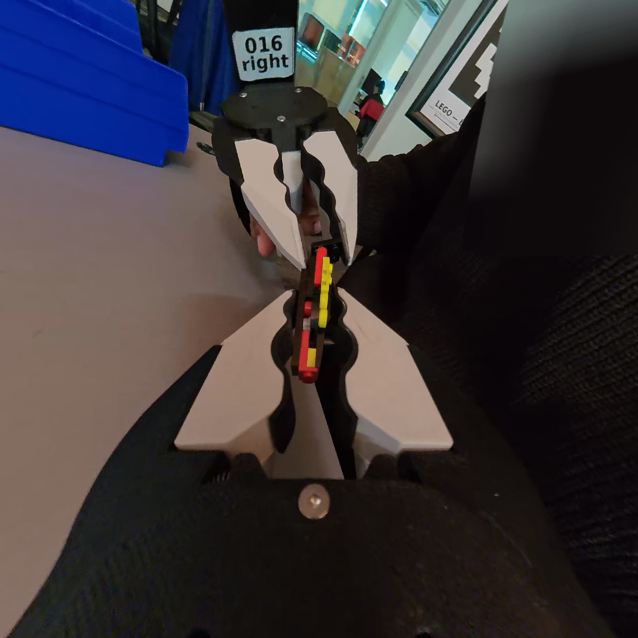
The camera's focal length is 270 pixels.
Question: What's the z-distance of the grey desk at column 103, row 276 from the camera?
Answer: approximately 197 mm

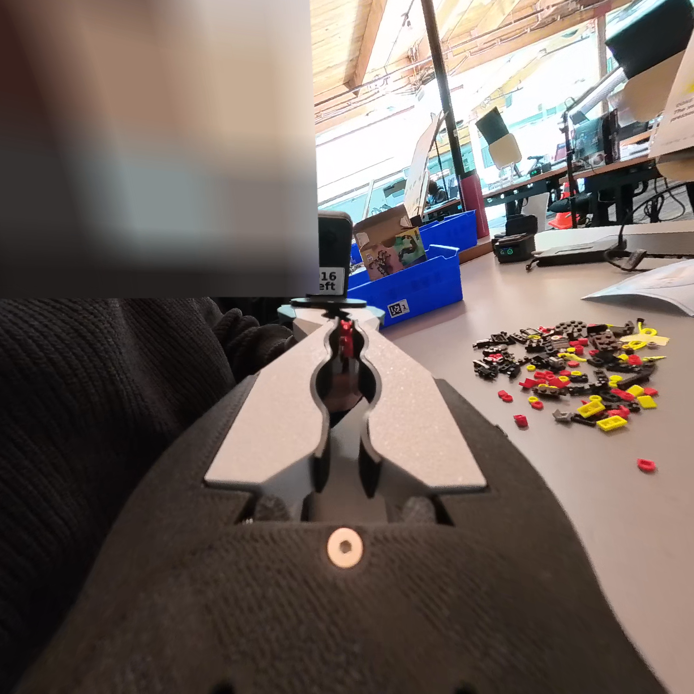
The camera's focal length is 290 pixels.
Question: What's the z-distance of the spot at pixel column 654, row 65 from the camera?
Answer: approximately 1328 mm

